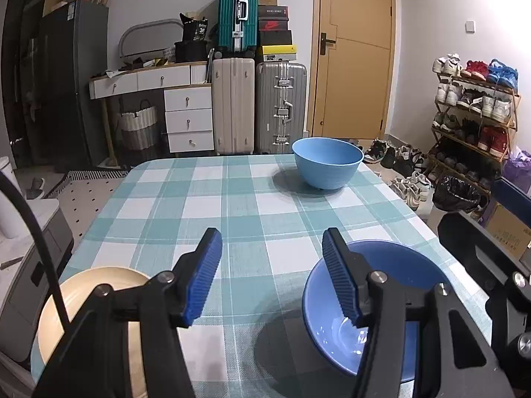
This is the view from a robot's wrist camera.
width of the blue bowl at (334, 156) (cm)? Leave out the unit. 13.4
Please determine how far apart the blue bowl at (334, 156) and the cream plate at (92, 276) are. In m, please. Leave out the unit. 0.576
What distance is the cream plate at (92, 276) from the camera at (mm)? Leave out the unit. 219
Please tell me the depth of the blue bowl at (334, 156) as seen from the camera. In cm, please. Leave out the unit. 57.8
